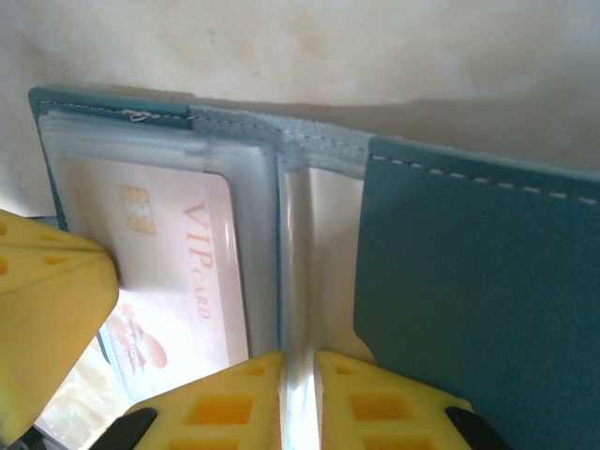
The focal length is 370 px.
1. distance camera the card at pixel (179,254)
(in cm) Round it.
The depth is 8 centimeters.
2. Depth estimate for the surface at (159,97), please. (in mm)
Estimated at 84 millimeters.
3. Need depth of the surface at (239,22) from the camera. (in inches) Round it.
Depth: 3 inches.
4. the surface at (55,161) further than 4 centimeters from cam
yes
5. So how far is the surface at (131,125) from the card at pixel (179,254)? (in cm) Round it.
Best guess: 3 centimeters.
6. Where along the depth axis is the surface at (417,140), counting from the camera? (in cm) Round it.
Close to 6 centimeters.
